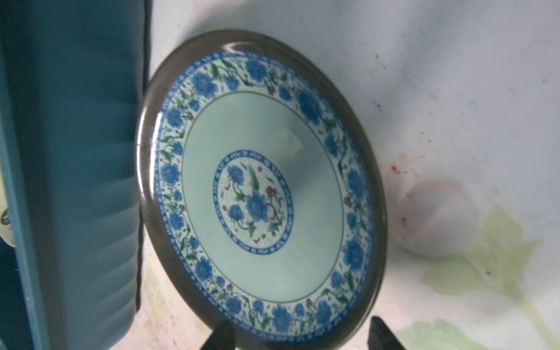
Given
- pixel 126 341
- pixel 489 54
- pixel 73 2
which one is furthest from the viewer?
pixel 126 341

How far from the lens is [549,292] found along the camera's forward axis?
0.077m

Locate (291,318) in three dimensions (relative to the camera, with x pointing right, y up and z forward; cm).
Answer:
(0.7, -7.2, 13.3)

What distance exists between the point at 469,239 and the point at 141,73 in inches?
7.39

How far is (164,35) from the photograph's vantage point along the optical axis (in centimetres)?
15.5

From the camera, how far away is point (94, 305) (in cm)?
18.5

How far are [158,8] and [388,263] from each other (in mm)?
177

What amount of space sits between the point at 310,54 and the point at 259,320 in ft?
0.437

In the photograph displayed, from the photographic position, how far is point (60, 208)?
0.142 metres

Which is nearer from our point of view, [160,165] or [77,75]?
[77,75]

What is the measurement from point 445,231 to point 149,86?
154mm

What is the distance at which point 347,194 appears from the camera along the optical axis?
0.104 meters

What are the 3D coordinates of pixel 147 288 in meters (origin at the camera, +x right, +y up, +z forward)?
(-0.117, -0.095, 0.232)

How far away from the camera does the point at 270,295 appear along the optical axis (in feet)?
0.475

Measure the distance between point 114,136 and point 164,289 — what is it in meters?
0.125

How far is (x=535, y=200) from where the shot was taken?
0.076m

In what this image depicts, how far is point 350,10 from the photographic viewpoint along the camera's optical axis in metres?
0.096

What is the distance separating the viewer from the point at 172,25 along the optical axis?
0.150m

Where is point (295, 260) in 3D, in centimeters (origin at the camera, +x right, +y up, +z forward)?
(0.9, -4.2, 13.0)

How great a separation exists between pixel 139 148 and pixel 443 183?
163mm

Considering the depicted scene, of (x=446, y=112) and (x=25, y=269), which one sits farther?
(x=25, y=269)

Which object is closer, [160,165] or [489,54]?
[489,54]

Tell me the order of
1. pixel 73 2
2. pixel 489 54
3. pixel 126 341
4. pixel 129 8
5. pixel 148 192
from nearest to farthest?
pixel 489 54, pixel 73 2, pixel 129 8, pixel 148 192, pixel 126 341
